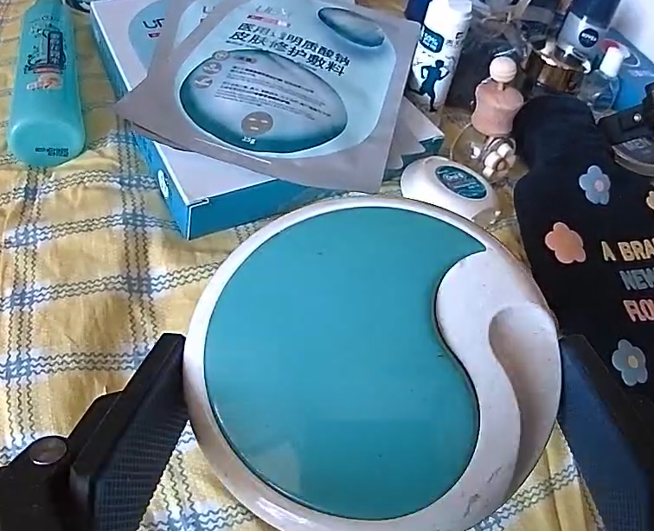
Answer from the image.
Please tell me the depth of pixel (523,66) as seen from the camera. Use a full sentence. Pixel (523,66) sits 28.5 centimetres from the camera.
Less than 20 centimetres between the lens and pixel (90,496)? yes
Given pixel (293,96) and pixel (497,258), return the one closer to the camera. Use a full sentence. Of pixel (293,96) and pixel (497,258), nearest the camera position is pixel (497,258).
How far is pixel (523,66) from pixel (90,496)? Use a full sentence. In the real scene, pixel (523,66) and pixel (90,496) are separated by 30.5 centimetres, point to point.
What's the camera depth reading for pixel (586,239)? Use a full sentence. Seen from the camera, pixel (586,239) lies at a depth of 22.3 centimetres.
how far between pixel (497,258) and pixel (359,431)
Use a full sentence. As the crow flies, pixel (497,258) to pixel (359,431) is 4.6 centimetres.
